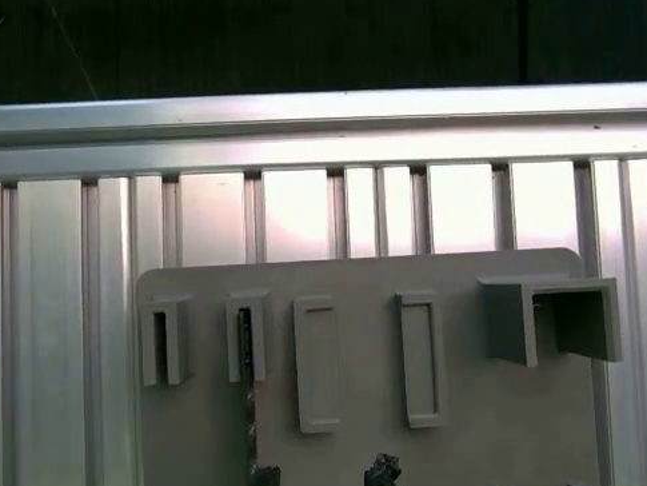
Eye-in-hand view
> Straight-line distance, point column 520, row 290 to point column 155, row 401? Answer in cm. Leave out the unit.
16.5
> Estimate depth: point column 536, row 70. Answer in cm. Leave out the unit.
113.1
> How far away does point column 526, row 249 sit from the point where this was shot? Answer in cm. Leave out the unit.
25.8
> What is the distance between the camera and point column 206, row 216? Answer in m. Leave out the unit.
0.249
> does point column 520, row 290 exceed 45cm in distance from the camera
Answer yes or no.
No.
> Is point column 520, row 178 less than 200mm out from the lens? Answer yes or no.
No.
